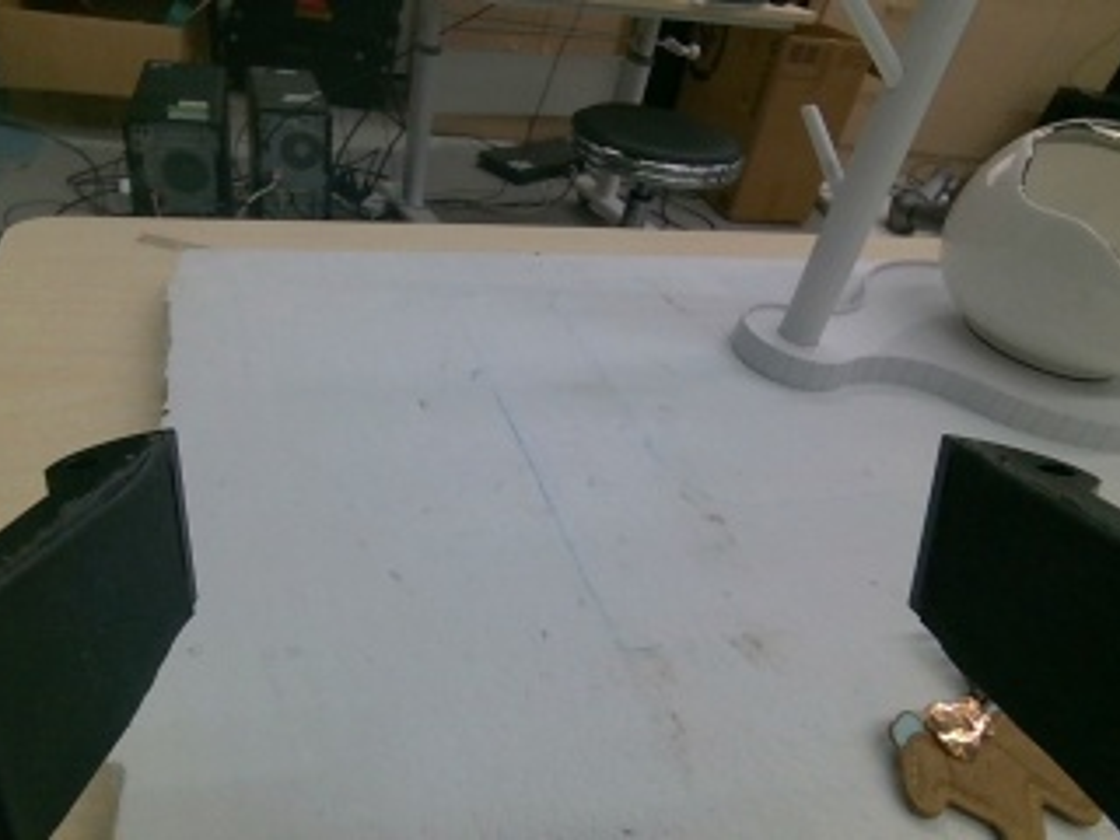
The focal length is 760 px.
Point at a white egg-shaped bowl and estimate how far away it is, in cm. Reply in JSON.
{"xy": [1023, 253], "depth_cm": 34.9}
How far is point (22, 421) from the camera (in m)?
0.289
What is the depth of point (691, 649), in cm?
22.7
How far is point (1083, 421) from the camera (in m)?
0.349
